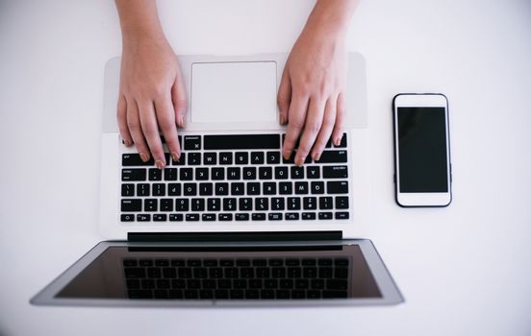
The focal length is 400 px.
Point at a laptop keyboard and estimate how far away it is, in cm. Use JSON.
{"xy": [236, 183], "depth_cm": 46.0}
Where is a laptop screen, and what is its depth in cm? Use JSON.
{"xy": [226, 274], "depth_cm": 41.8}
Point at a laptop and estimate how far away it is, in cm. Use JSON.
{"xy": [233, 206], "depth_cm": 45.9}
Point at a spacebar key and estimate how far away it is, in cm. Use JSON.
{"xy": [242, 142], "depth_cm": 46.4}
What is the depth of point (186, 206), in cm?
46.0
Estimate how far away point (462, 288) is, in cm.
46.1
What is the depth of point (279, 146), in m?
0.463
